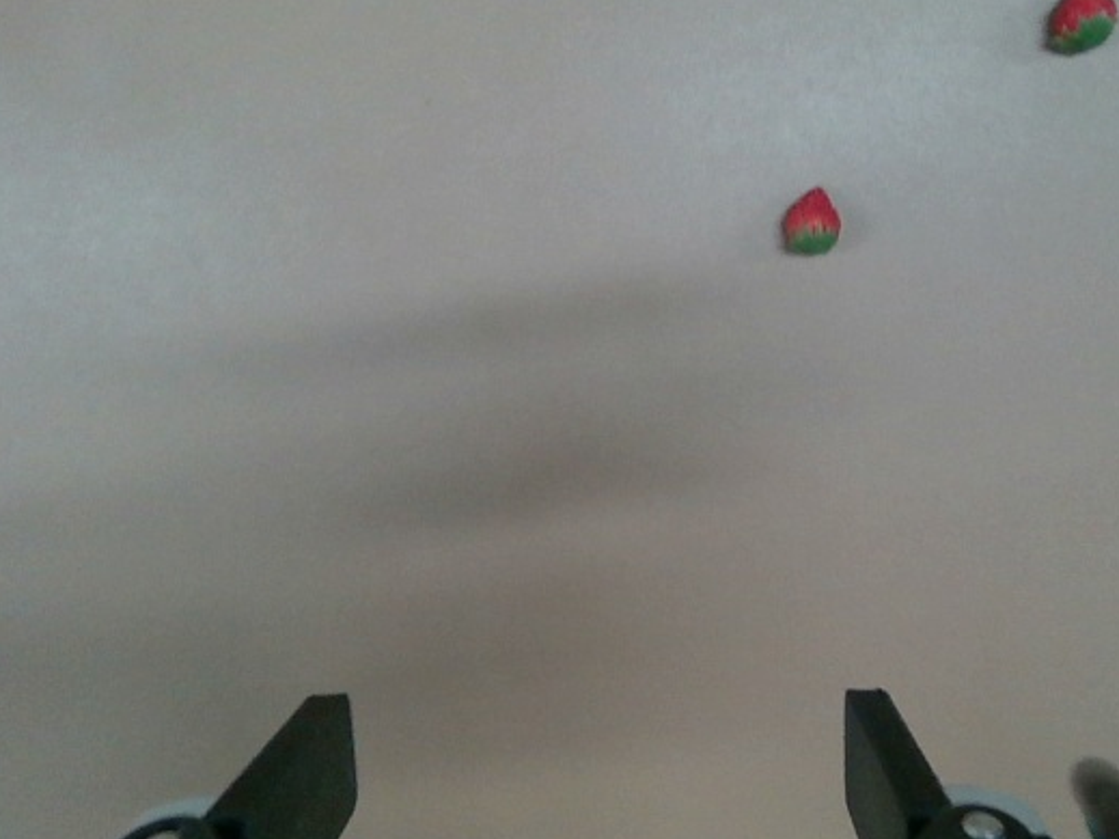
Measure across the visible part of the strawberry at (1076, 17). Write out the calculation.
Actual span ≈ 3.2 cm
Edge pixels: (1057, 4), (1107, 38)
Apparent span = √((1107 − 1057)² + (38 − 4)²) = 60 px
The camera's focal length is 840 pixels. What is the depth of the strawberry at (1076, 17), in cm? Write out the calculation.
Depth = focal length × actual span / apparent span = 840 × 3.2 / 60 = 44.8 cm
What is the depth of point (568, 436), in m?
0.537
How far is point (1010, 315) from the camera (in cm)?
50.4
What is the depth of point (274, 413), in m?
0.543
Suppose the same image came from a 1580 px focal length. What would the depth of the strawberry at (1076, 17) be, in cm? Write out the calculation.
Depth = focal length × actual span / apparent span = 1580 × 3.2 / 60 = 84.3 cm
